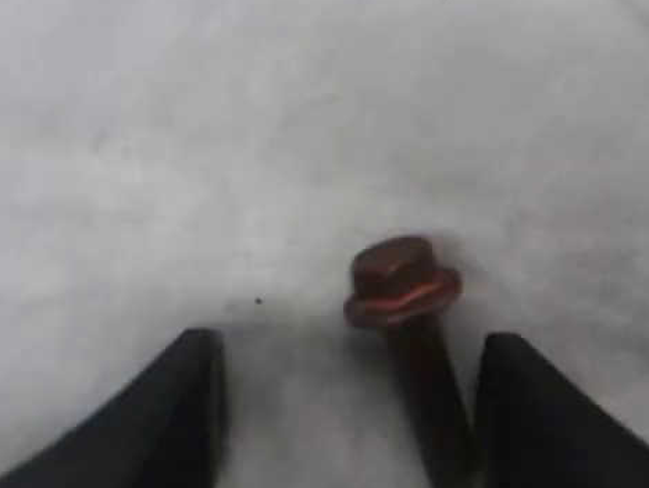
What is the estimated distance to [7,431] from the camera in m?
0.12

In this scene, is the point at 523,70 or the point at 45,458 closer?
the point at 45,458

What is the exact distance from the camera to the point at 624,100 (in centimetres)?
11.7

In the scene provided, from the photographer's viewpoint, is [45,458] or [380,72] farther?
[380,72]

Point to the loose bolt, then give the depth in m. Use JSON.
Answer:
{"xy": [402, 284], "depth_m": 0.107}

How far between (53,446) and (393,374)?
0.06 meters

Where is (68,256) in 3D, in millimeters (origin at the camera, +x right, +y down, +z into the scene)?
(-41, 2, 114)

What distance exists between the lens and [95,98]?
11.0cm

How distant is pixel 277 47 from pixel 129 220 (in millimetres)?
37

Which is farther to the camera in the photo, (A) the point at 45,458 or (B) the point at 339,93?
(B) the point at 339,93

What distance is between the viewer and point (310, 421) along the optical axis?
12.2cm

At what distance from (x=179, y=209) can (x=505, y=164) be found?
0.183 ft

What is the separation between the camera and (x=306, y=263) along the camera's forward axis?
0.384ft

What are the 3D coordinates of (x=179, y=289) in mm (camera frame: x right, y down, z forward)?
(-24, 8, 116)

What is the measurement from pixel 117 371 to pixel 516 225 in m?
0.07

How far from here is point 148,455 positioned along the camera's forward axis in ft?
0.26

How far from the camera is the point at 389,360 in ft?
0.40

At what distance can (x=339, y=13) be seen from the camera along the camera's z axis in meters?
0.11
